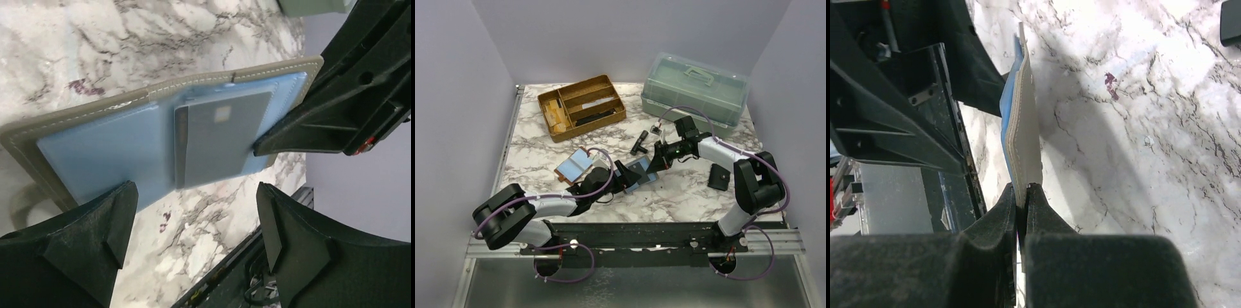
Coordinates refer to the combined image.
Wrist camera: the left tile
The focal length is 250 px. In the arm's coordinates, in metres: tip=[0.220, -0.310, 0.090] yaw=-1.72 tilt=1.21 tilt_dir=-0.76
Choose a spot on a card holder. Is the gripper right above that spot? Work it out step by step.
Card holder: at (96, 160)
Where the gripper would land: (158, 185)
Gap right in the image ≈ -0.049 m
Gap up in the image ≈ 0.017 m
Image right, in the arm's axes = (cos(yaw), sin(yaw)) = (cos(-1.72), sin(-1.72)) = (-0.149, -0.989)
Image up, in the arm's axes = (-sin(yaw), cos(yaw)) = (0.989, -0.149)
Move = gap right × image right + gap up × image up = -0.049 × (-0.149, -0.989) + 0.017 × (0.989, -0.149) = (0.024, 0.046) m
Target = tip + move = (0.220, -0.310) + (0.024, 0.046) = (0.244, -0.264) m
Length of the move = √(0.024² + 0.046²) = 0.052 m
Lined up (within 0.02 m)? 0.052 ≥ 0.02, so no
